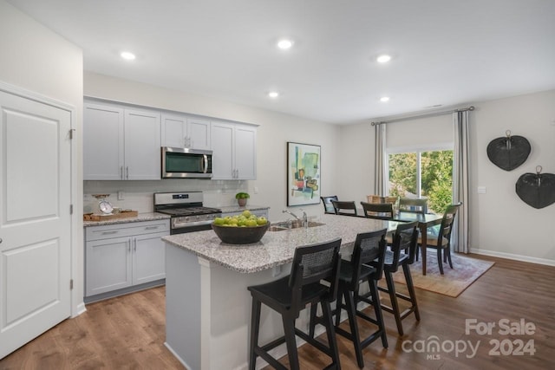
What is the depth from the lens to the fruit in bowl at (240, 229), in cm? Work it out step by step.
Edges: (216, 235), (269, 222)
Real size across the line of sight ≈ 36.5 cm
Apparent size = √((269 - 216)² + (235 - 222)²) = 55 px
Focal length ≈ 290 px
Depth = focal length · real size / apparent size = 290 · 36.5 / 55 = 192.5 cm
